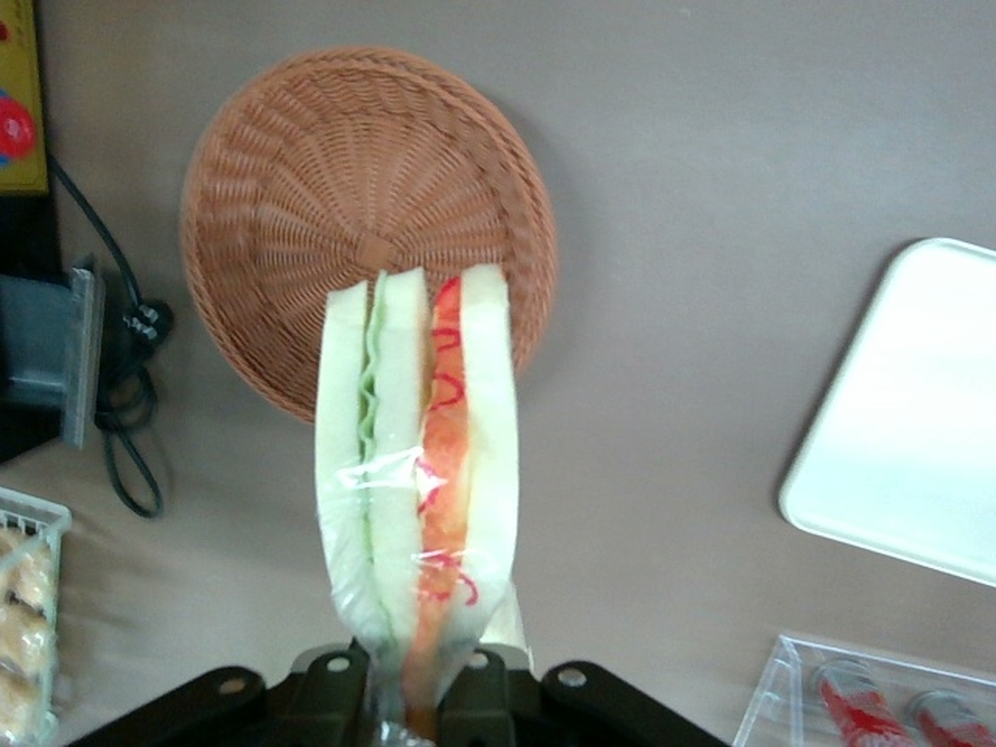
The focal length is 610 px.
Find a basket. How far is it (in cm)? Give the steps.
Location: (358, 162)
Endpoints: (188, 266), (540, 180)
Size in pixels = √((540 − 188)² + (266 − 180)²) = 362 px
True size ≈ 28.3 cm
Depth = focal length × true size ÷ size in pixels = 610 × 28.3 ÷ 362 = 47.7 cm
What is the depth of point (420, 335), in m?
0.138
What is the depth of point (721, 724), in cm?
61.1
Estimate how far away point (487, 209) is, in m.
0.471
